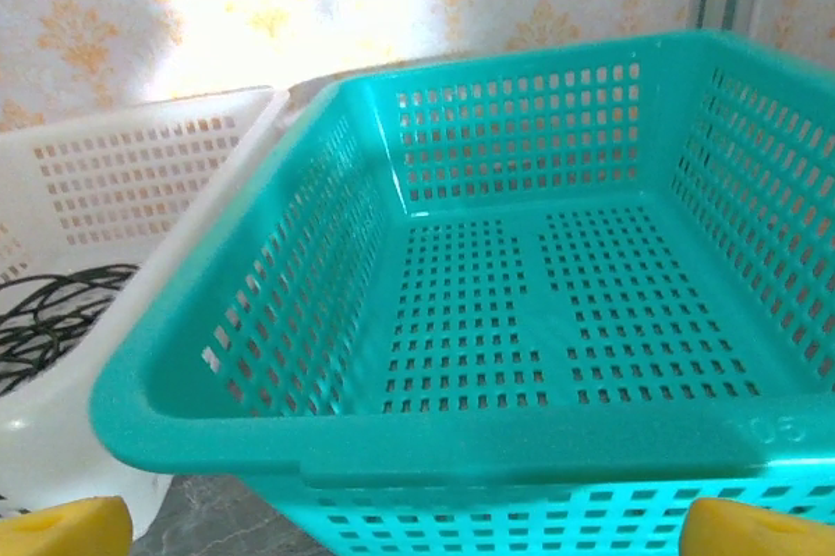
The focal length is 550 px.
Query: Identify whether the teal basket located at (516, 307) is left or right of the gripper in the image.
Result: Right for the teal basket located at (516, 307).
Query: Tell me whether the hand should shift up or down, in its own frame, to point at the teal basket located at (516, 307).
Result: Shift down.
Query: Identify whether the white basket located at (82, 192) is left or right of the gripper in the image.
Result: Left for the white basket located at (82, 192).
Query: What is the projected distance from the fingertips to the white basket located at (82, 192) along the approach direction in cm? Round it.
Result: 37 centimeters from the fingertips.
